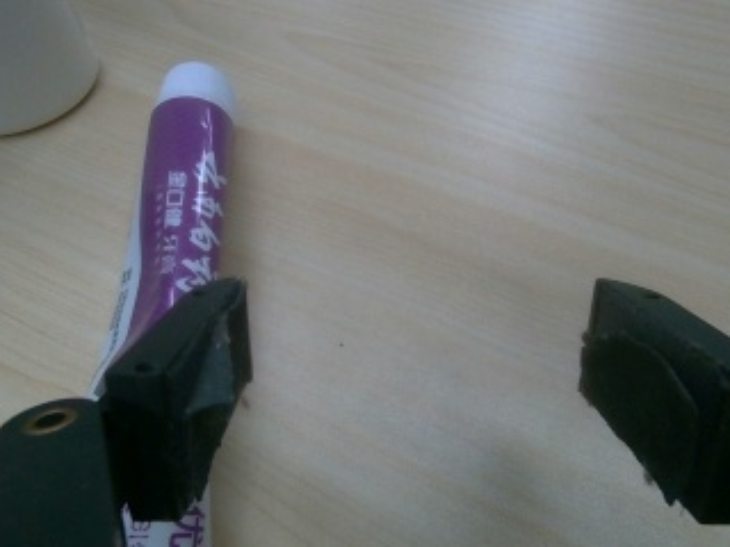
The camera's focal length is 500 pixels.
(1) What depth would a depth sensor at the camera report for the toothpaste tube at pixel x=179, y=215? Answer in a sentence.
Solution: Measured from the camera, the toothpaste tube at pixel x=179, y=215 is 0.139 meters away.
(2) Pixel x=288, y=354 is how far from the camera? Answer in a sentence.
Solution: The range from the camera to pixel x=288, y=354 is 0.146 meters.
(3) What's the z-distance of pixel x=46, y=276 from the camera? Answer in a sentence.
Solution: The depth of pixel x=46, y=276 is 0.164 meters.
(4) Of pixel x=215, y=482 and pixel x=51, y=411, which one is farther from the camera? Answer in a sentence.
Solution: Ranking pixel x=51, y=411 and pixel x=215, y=482 by depth, the farther comes out as pixel x=215, y=482.
(5) is pixel x=628, y=482 behind pixel x=633, y=85 depth-wise
Solution: No
(6) Looking at this photo, what's the depth of pixel x=258, y=502? Answer in a sentence.
Solution: By my estimate, pixel x=258, y=502 is 0.125 meters from the camera.
(7) Between the toothpaste tube at pixel x=179, y=215 and pixel x=633, y=85, what's the distance? Answer in a sentence.
Solution: From the toothpaste tube at pixel x=179, y=215 to pixel x=633, y=85 it is 0.192 meters.
